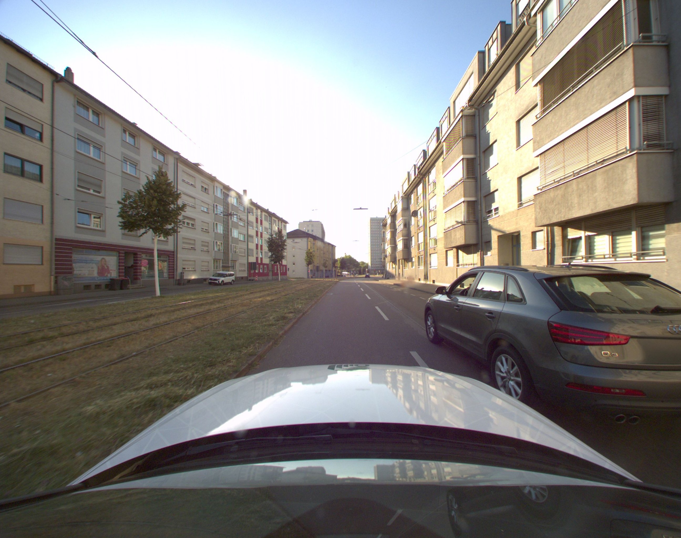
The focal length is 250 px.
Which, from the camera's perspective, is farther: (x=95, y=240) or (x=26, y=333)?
(x=95, y=240)

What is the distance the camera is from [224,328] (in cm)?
675

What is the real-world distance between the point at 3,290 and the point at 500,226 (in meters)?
29.3

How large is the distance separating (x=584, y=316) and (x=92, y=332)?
9.40 m

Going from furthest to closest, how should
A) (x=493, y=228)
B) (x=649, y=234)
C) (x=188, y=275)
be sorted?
(x=188, y=275)
(x=493, y=228)
(x=649, y=234)

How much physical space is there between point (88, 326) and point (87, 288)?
18.7 m

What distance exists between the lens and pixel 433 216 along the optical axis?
2446cm

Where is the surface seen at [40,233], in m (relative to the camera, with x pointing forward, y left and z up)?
(17.29, 20.65, 2.30)

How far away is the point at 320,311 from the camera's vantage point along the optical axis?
32.7ft

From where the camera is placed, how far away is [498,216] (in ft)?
46.3

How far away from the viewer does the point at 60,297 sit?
17.1 m

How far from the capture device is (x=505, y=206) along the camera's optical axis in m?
13.3

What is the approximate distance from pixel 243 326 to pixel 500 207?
13.9m

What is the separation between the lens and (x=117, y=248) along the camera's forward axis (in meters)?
22.9

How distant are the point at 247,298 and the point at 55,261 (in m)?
15.5

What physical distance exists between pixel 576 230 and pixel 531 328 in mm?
9722

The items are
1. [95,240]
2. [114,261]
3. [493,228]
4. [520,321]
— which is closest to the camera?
[520,321]

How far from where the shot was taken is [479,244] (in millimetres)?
16010

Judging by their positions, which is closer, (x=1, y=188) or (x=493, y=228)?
(x=493, y=228)

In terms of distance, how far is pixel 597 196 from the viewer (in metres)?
7.45

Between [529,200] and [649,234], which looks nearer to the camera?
[649,234]

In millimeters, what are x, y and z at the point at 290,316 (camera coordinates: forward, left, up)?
(7922, 1695, -1502)

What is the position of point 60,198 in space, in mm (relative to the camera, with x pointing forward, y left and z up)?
(18499, 20667, 4921)
